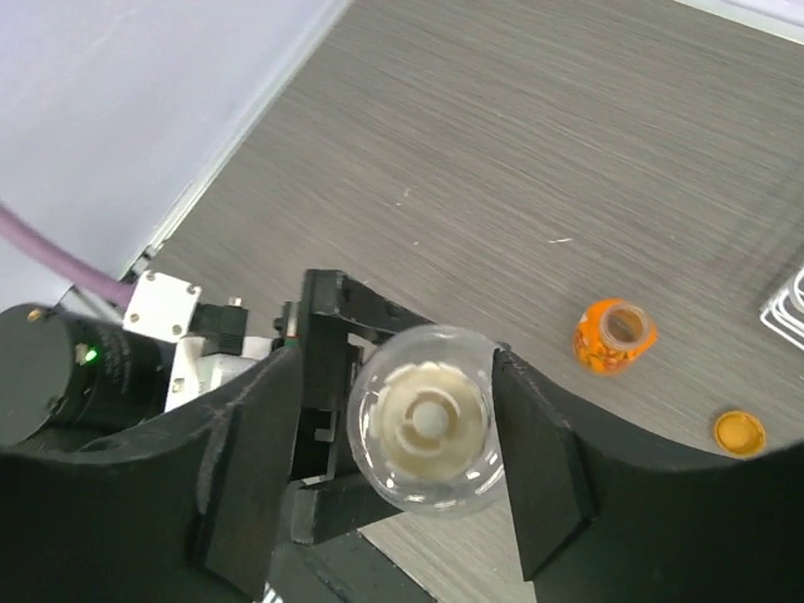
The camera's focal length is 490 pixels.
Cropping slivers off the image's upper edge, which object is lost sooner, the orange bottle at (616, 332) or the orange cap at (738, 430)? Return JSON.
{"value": "the orange bottle"}
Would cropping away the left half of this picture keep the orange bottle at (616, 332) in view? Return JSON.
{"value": "yes"}
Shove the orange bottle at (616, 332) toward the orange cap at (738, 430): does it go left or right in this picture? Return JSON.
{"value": "right"}
